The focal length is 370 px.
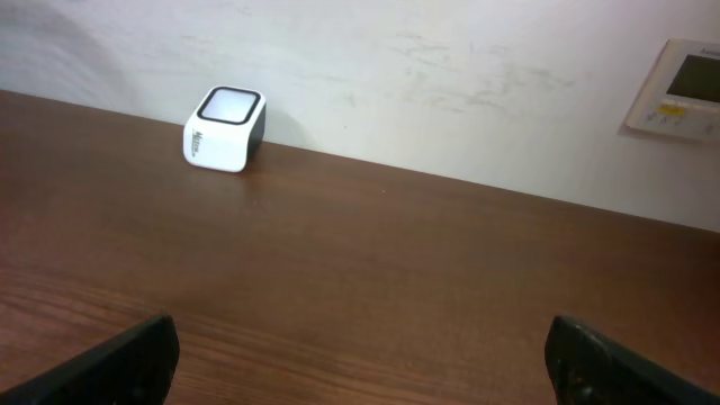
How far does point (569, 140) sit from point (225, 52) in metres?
0.564

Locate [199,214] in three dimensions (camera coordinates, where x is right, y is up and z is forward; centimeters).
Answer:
(-18.1, -1.5, 42.1)

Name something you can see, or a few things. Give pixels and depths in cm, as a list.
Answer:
- scanner (223, 129): 49.5 cm
- wall (450, 68): 54.4 cm

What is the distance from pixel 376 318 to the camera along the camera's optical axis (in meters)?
0.325

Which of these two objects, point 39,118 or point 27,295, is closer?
point 27,295

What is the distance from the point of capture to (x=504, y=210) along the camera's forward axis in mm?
556

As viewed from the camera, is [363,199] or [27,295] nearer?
[27,295]

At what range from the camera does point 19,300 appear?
0.283 meters

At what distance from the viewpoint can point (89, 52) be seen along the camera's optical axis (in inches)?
23.81

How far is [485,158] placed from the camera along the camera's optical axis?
607 millimetres

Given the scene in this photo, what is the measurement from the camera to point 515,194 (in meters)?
0.619

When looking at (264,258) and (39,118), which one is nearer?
(264,258)

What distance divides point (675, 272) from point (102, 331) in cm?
65.4

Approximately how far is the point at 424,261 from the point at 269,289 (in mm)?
174

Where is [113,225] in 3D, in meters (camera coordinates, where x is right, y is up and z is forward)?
(-0.256, -0.026, 0.380)

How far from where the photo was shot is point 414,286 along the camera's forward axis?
372mm

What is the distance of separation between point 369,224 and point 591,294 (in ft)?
0.876

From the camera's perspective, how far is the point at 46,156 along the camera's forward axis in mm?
478
